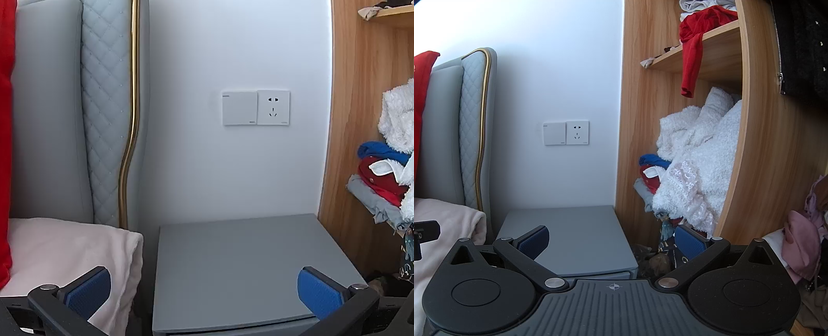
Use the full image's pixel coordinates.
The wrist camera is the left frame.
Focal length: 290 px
what depth is the upholstered headboard at pixel (107,101) at
I need it in centimetres. Round it. Leave out the unit.
=> 55
Need depth of the grey bedside cabinet at pixel (247,265) from the camera. I need it in centimetres. Round it. Leave out the unit.
=> 62
Between the wall socket at pixel (257,108) and the spot at pixel (394,10), which is nearer the lens?
=> spot at pixel (394,10)
Taking depth into account, what's the distance between the grey bedside cabinet at pixel (247,265) and the wall socket at pixel (257,108)? I need it in centimetres. Round it. Leave out the unit.
=> 38
Can you tell me whether the spot at pixel (234,244) or the spot at pixel (409,211) is closer to the camera?
=> spot at pixel (409,211)
Measure how far the upholstered headboard at pixel (107,101) and the spot at pixel (174,130) are from each other. I need it in centimetres. Round it. Leave out the unit.
=> 22
Estimate the real-world distance between the spot at pixel (394,10) and the spot at pixel (234,244). I need it in centimetres. Round it. Leave out the unit.
=> 70
